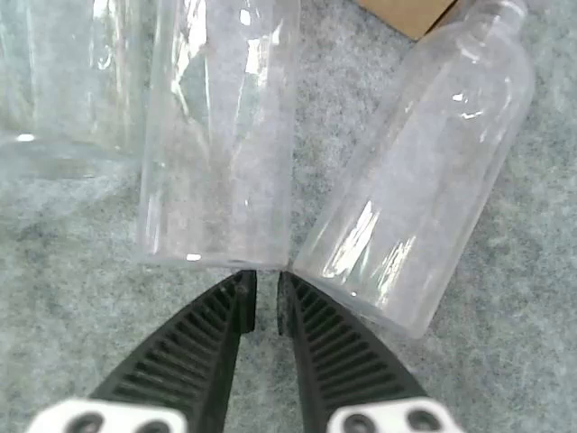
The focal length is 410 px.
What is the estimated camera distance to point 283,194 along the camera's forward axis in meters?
0.144

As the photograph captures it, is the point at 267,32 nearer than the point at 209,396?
No

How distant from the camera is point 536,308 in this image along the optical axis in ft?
0.497

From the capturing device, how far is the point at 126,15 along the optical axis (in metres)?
0.144

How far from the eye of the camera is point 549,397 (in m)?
0.149

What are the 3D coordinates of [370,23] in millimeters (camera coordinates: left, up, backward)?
(-28, 74, -155)

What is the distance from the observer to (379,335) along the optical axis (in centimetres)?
14.4

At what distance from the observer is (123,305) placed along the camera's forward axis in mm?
134

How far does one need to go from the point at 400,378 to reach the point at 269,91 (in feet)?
0.345

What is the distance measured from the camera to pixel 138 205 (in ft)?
0.452

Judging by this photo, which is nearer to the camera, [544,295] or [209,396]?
[209,396]

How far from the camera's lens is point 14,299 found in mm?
130

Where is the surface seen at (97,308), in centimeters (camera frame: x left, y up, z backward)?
(6.5, -3.0, -13.3)

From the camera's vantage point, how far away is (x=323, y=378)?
0.089 m

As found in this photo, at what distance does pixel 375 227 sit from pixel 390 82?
0.183 feet

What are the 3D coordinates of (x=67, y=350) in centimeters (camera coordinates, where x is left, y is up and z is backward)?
(7.3, -4.3, -13.1)

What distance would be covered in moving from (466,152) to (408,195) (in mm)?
29

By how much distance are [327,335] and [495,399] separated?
3.37 inches

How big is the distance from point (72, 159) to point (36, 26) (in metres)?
0.049

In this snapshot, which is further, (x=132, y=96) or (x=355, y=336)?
(x=132, y=96)
